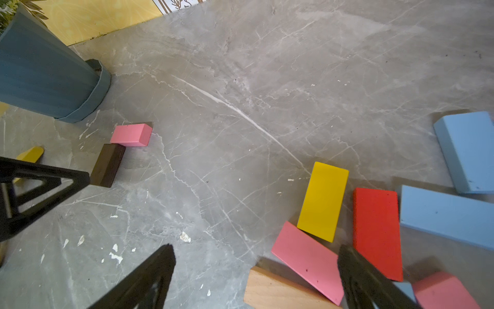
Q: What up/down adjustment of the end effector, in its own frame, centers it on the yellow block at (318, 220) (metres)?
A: For the arm to point straight at the yellow block at (318, 220), its up/down shift in the gripper's own frame is 0.03 m down.
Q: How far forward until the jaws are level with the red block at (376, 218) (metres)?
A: 0.04 m.
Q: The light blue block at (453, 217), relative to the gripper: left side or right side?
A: Easy: right.
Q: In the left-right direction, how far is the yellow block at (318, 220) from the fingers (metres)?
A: 0.06 m right to line up with the yellow block at (318, 220).
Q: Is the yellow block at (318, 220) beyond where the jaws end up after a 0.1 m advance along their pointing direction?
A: No
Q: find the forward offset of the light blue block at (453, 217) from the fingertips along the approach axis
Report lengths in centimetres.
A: Approx. 3 cm.
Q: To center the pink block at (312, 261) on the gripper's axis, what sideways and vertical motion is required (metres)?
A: The sideways and vertical offset from the gripper's axis to the pink block at (312, 261) is 0.05 m right and 0.05 m down.
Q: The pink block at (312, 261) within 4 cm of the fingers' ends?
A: No
